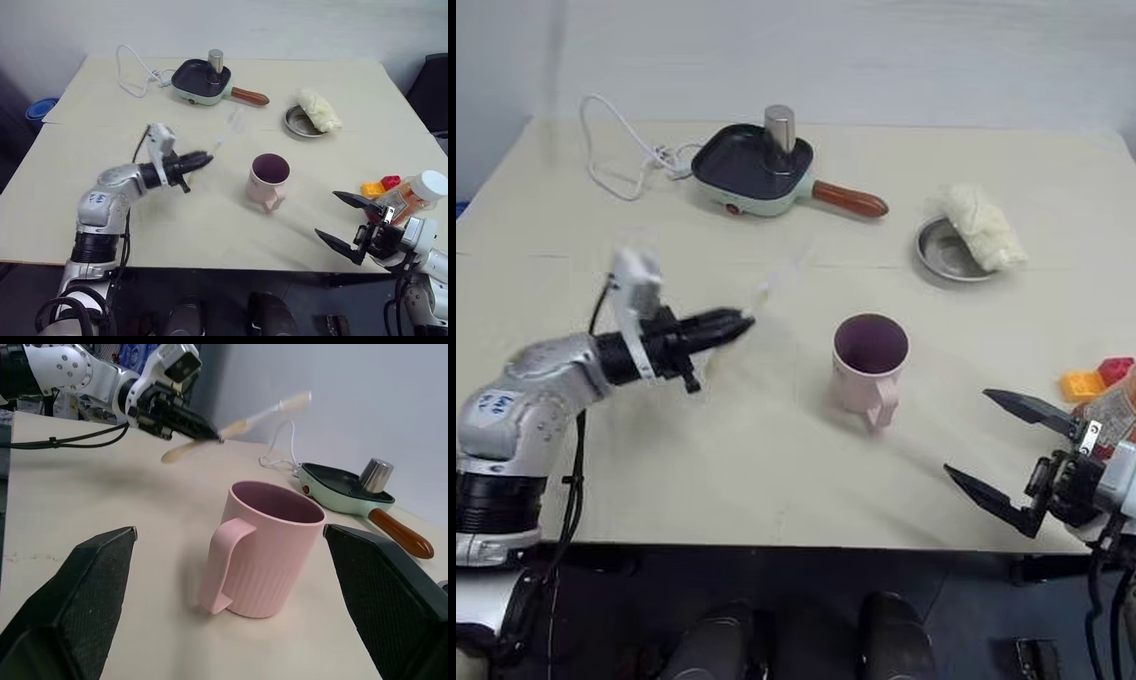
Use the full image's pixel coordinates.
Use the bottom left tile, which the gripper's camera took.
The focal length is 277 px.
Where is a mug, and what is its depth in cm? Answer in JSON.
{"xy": [263, 551], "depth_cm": 20.2}
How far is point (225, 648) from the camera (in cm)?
20.3
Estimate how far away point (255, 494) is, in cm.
25.9
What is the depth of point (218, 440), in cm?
34.3
